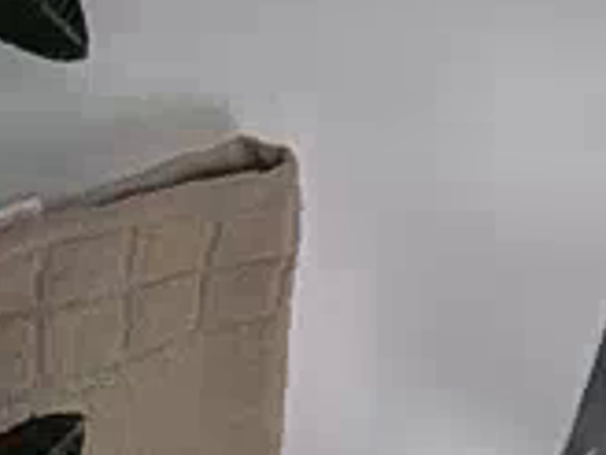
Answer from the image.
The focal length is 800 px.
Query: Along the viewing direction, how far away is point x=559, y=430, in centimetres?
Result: Around 72.8 centimetres.
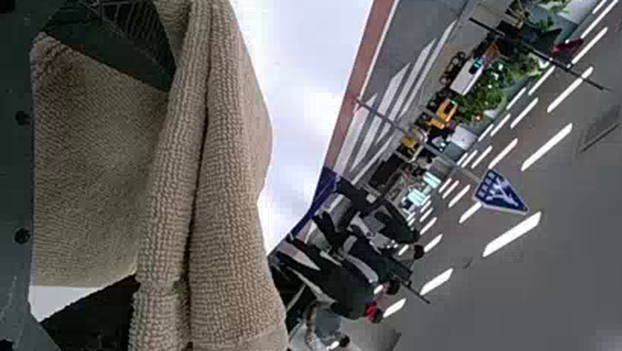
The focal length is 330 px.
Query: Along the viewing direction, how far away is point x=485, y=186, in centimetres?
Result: Around 315.4 centimetres.
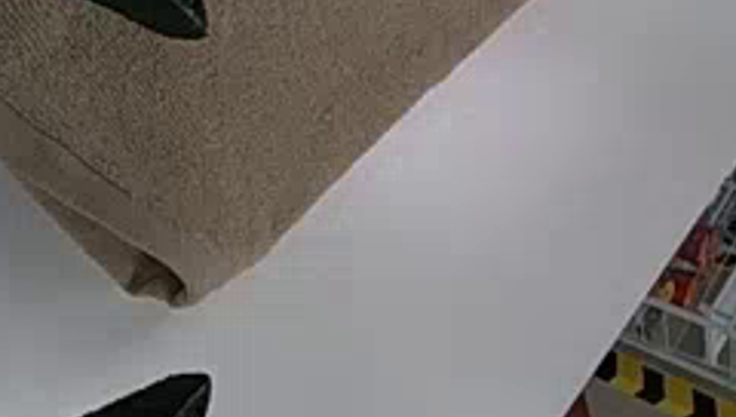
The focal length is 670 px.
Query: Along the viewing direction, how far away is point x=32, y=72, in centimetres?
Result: Around 22.4 centimetres.
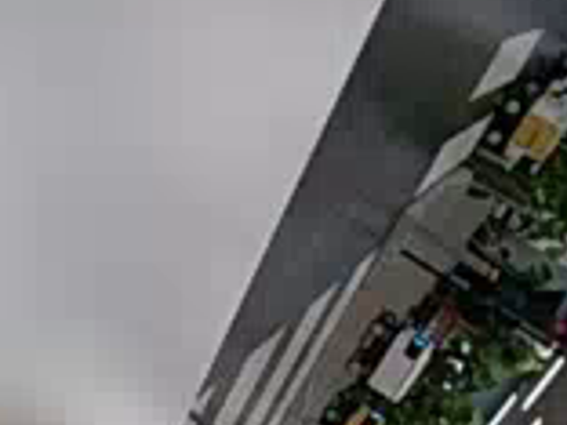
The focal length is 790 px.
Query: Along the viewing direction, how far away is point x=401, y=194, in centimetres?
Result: Around 580.0 centimetres.
